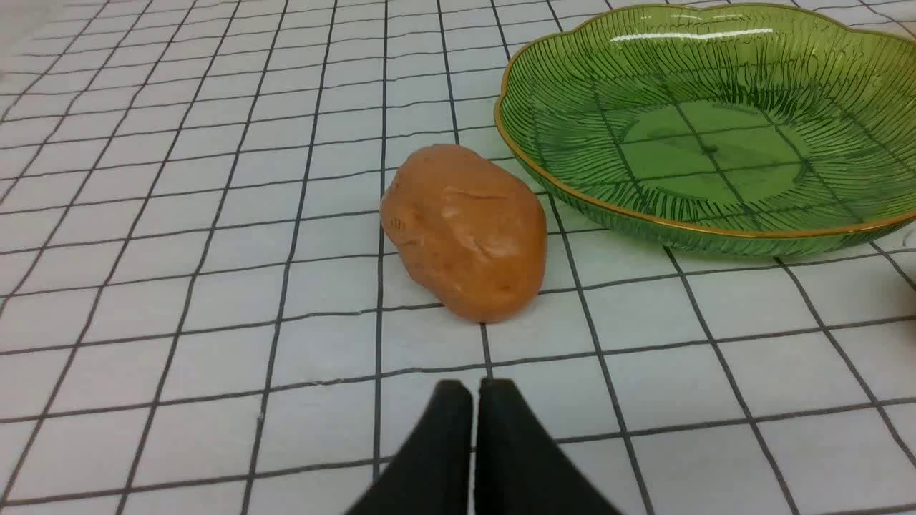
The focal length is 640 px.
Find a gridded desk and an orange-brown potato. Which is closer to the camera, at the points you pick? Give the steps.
Gridded desk: pixel (179, 215), depth ≈ 37.1 cm
Orange-brown potato: pixel (466, 233), depth ≈ 26.6 cm
Depths: 26.6 < 37.1
Answer: orange-brown potato
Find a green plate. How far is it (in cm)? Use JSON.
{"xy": [708, 129], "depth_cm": 39.7}
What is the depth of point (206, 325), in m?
0.30
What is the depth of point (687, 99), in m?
0.42
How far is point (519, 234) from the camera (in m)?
0.27
